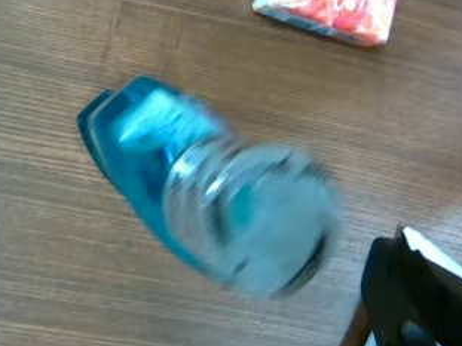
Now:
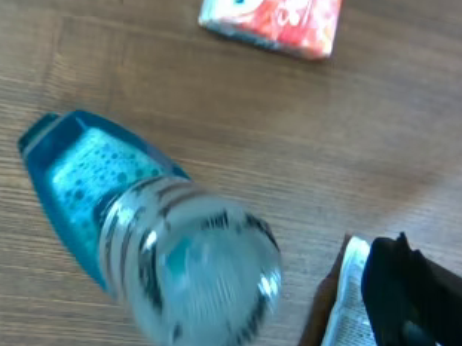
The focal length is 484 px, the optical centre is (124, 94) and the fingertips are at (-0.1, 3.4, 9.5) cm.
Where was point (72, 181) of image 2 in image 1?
[137, 141]
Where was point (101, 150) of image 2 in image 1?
[166, 111]
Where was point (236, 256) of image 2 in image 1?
[297, 201]
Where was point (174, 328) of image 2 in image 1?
[237, 262]
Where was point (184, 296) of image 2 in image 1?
[247, 233]
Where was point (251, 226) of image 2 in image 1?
[312, 175]
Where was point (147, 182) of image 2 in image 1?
[209, 140]
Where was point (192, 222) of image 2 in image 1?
[254, 167]
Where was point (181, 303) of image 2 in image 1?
[244, 238]
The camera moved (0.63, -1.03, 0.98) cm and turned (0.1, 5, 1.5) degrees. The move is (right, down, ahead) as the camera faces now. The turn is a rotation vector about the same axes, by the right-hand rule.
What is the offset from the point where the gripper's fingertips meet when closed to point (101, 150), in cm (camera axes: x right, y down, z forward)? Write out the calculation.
Match in image 1: (166, 111)
Lens distortion: small
Without the rotation = (166, 111) rotated by (-0.1, -5, -1.5) degrees = (124, 111)
Disparity in y = 111 - 150 = -39 px
Pixels from centre = 111 - 94 = 17 px
Depth = (focal length * move down - pixels from centre * move ahead) / disparity = (484 * (-1.03) - 17 * 0.98) / (-39) = (-498.52 - 16.66) / (-39) = -515.18 / (-39) = 13.2 cm
Right of the camera = (x - centre x) * depth / focal length = (101 - 124) * 13.2 / 484 = -0.6 cm
Down from the camera = (y - centre y) * depth / focal length = (150 - 94) * 13.2 / 484 = 1.5 cm
From the fingertips = (right, down, depth) - fingertips = (-0.6, 1.5, 13.2) - (-0.1, 3.4, 9.5) = (-0.5, -1.9, 3.7) cm
Would closing now pinch that exact spot? no
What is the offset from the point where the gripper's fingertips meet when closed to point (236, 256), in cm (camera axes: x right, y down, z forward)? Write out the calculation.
Match in image 1: (297, 201)
Lens distortion: small
Without the rotation = (297, 201) rotated by (-0.1, -5, -1.5) degrees = (253, 195)
Disparity in y = 195 - 256 = -61 px
Pixels from centre = 195 - 94 = 101 px
Depth = (focal length * move down - pixels from centre * move ahead) / disparity = (484 * (-1.03) - 101 * 0.98) / (-61) = (-498.52 - 98.98) / (-61) = -597.5 / (-61) = 9.8 cm
Right of the camera = (x - centre x) * depth / focal length = (236 - 124) * 9.8 / 484 = 2.3 cm
Down from the camera = (y - centre y) * depth / focal length = (256 - 94) * 9.8 / 484 = 3.3 cm
From the fingertips = (right, down, depth) - fingertips = (2.3, 3.3, 9.8) - (-0.1, 3.4, 9.5) = (2.4, -0.1, 0.3) cm
Would closing now pinch that exact spot? maybe
